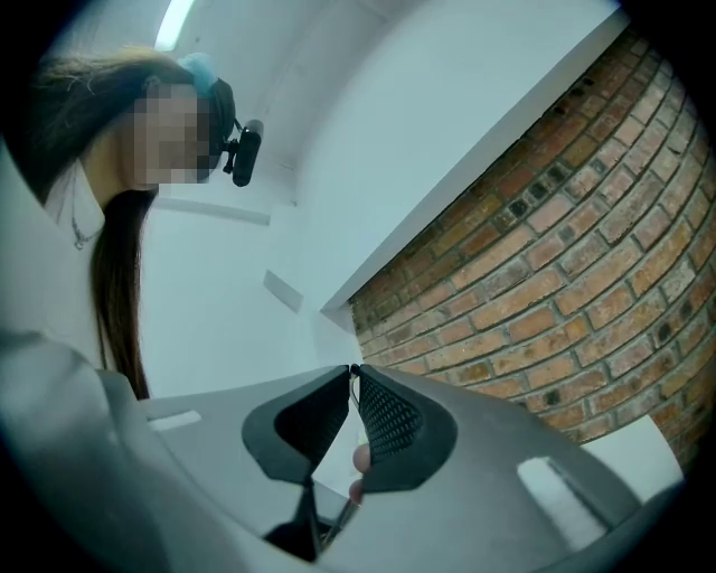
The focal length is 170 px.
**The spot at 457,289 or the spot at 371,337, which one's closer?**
Closer: the spot at 457,289

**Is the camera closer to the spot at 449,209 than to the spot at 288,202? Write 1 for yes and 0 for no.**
1

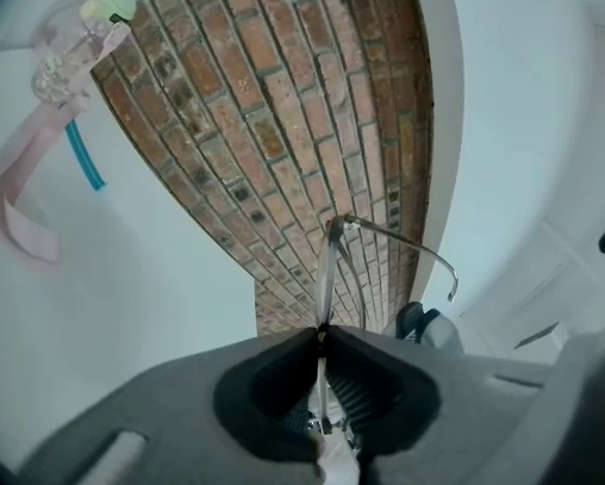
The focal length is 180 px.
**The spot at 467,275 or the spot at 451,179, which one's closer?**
Closer: the spot at 451,179

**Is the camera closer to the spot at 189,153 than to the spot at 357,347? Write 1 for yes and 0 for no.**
0

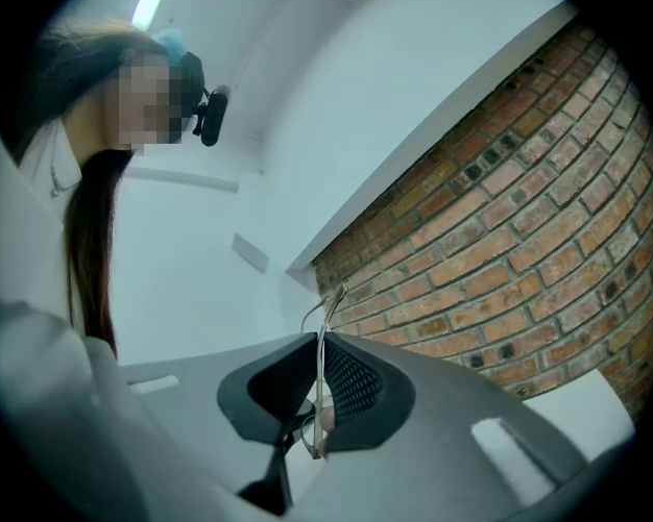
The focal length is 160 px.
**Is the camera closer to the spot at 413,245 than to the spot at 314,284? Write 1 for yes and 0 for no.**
1

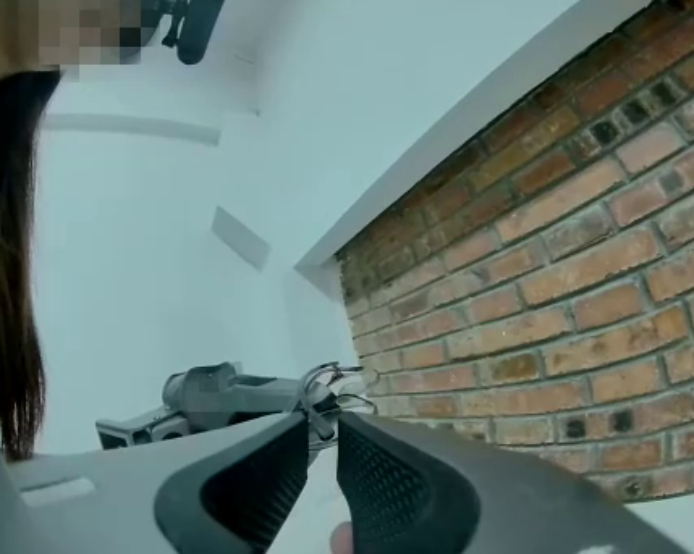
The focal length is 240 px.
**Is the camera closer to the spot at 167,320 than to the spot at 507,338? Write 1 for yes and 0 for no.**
0

